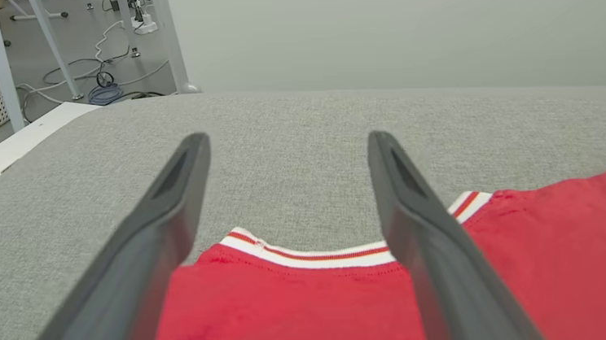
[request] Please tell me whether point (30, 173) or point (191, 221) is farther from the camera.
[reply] point (30, 173)
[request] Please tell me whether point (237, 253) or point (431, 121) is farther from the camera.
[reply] point (431, 121)
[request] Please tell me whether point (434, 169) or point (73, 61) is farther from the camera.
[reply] point (73, 61)
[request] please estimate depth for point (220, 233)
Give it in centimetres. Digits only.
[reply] 25.9
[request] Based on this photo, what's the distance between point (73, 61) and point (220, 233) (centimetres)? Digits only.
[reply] 169.8
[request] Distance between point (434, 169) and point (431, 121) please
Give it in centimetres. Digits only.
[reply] 6.9
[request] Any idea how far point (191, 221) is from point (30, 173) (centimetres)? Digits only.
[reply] 34.9
